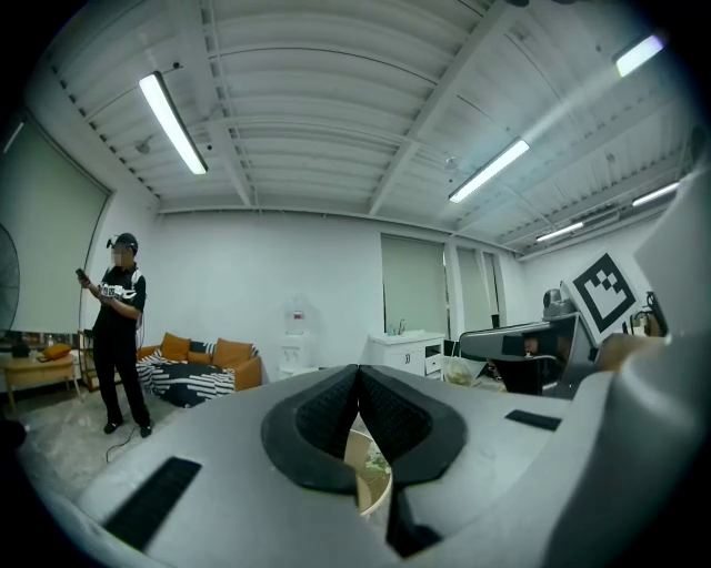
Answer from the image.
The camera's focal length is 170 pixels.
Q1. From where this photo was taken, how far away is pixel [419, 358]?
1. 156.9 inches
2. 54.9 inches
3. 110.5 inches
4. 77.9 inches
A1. 4. 77.9 inches

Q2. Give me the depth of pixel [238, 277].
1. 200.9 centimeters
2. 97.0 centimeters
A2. 1. 200.9 centimeters

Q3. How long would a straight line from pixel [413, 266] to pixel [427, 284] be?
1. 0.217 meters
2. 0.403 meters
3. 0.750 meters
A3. 2. 0.403 meters

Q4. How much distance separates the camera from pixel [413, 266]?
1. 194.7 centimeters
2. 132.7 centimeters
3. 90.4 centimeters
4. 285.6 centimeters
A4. 4. 285.6 centimeters

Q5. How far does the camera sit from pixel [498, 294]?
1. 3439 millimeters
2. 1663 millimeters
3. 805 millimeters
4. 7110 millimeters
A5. 1. 3439 millimeters

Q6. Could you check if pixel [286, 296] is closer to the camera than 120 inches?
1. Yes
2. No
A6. 1. Yes

